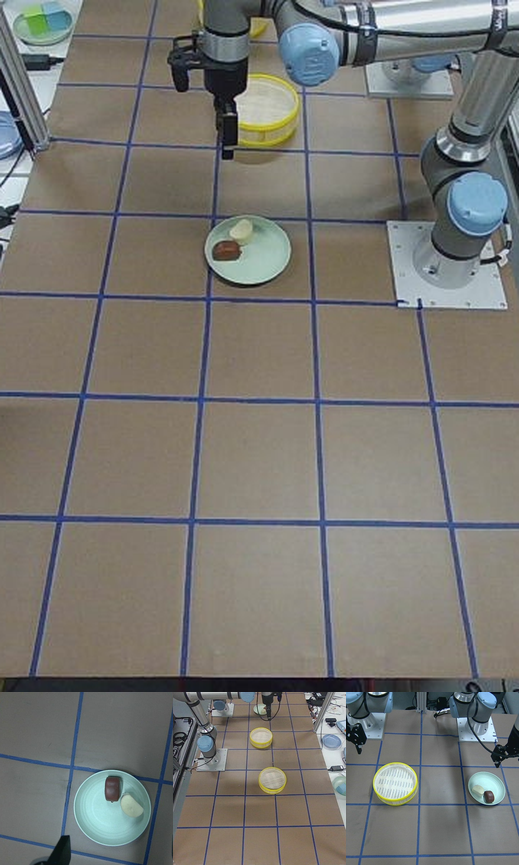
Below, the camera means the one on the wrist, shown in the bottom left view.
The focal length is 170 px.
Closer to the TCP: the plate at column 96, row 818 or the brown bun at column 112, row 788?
brown bun
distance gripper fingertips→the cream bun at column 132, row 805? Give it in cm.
25.7
